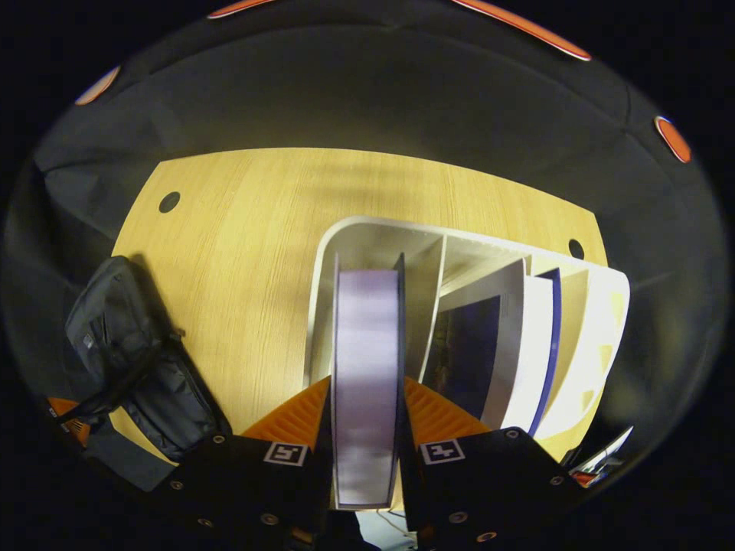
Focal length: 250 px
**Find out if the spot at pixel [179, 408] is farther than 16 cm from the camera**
Yes.

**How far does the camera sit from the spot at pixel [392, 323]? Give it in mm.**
130 mm.

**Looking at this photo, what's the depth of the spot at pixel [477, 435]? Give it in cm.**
6.6 cm.

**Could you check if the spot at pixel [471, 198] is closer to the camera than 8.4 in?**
No.

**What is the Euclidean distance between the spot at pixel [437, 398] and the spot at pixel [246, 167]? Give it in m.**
0.499 m.

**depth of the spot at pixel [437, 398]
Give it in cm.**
11.0 cm.

